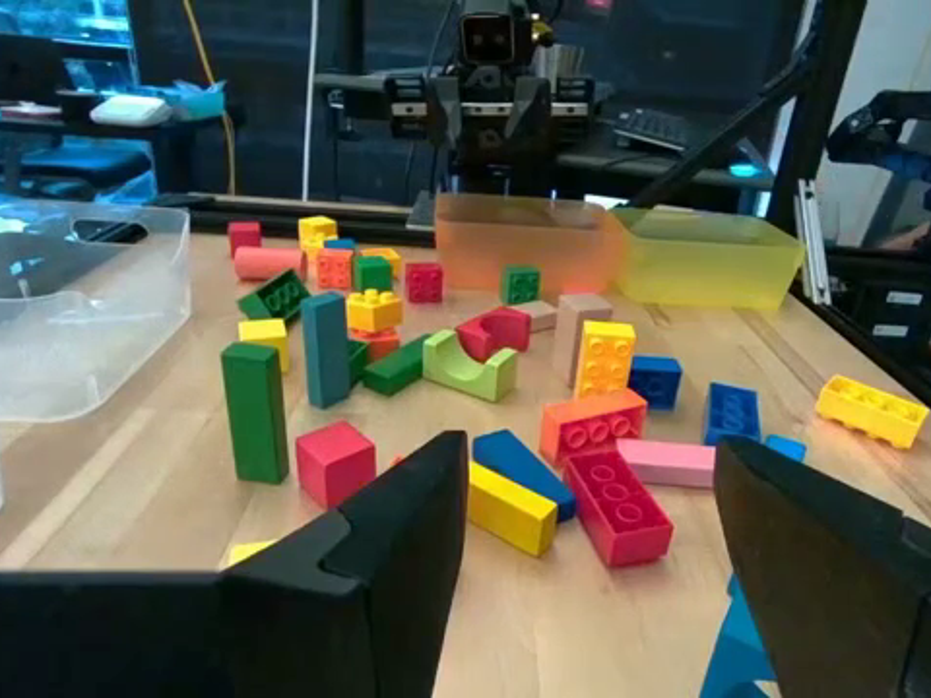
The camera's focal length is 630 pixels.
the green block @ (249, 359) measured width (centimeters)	2.7
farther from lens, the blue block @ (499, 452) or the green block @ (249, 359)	blue block
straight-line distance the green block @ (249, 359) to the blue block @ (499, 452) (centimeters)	14.2
